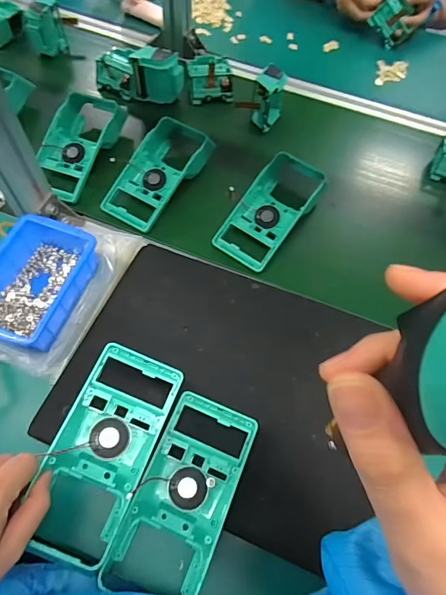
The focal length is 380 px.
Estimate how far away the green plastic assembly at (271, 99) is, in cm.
62.9
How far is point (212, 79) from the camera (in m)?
0.645
